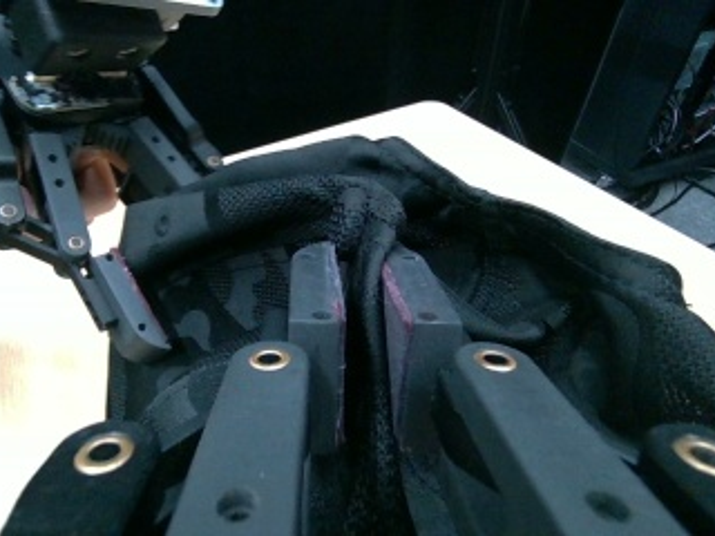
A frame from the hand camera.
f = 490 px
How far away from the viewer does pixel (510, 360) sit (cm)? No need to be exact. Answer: around 7 centimeters
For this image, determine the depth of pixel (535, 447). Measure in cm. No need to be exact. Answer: around 6 centimeters
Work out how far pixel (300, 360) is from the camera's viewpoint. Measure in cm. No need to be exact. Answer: around 7 centimeters
